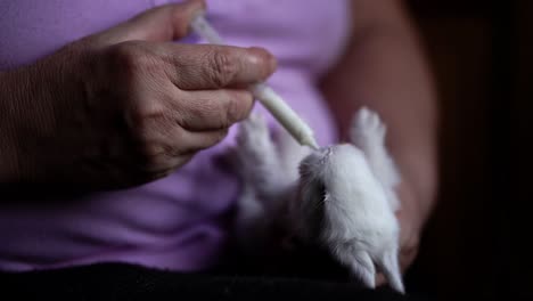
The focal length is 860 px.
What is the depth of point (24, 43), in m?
0.48
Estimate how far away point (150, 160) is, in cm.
47.1
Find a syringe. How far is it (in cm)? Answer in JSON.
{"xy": [263, 92], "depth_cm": 50.7}
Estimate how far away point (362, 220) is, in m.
0.47
